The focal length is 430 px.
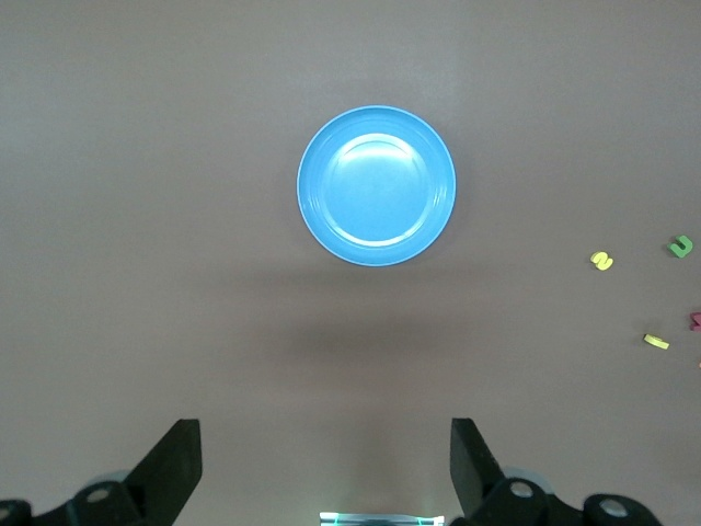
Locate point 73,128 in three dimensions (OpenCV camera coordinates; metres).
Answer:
(-0.365, -0.181, 0.548)

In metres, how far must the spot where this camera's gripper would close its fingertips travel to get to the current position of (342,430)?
0.50

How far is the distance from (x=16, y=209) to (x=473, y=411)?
698 millimetres

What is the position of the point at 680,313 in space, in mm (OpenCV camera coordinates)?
(443, 63, 571)

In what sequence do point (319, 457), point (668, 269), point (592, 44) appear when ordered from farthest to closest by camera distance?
1. point (319, 457)
2. point (668, 269)
3. point (592, 44)

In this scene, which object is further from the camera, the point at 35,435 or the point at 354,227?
the point at 35,435

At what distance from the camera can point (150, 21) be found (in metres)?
0.52

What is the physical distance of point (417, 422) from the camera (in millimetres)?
621

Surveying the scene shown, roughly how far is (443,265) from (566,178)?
0.19 m

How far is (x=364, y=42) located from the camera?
0.51 metres

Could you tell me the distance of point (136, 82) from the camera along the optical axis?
0.53 metres

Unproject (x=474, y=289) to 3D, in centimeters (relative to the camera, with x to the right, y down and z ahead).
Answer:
(16.4, 3.0, 57.5)

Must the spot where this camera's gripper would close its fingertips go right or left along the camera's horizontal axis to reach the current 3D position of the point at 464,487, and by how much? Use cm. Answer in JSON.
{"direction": "right", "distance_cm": 4.5}

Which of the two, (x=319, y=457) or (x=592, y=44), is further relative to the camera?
(x=319, y=457)

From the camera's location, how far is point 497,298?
1.891 feet

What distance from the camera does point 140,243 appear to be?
0.58 m

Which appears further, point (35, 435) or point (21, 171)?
point (35, 435)

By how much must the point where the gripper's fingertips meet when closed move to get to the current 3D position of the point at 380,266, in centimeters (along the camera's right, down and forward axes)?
(4.6, -6.3, 40.9)

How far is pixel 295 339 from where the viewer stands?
23.67 inches

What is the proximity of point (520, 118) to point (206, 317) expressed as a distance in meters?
0.49

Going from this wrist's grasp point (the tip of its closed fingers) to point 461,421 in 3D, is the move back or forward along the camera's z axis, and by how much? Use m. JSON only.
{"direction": "back", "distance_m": 0.020}

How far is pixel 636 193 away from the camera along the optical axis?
53.8 cm

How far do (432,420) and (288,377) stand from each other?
8.60 inches

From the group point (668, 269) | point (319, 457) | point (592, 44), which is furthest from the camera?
point (319, 457)

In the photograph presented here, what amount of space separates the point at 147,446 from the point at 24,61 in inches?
21.89

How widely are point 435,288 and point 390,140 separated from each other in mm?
203

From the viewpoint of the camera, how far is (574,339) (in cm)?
58.5
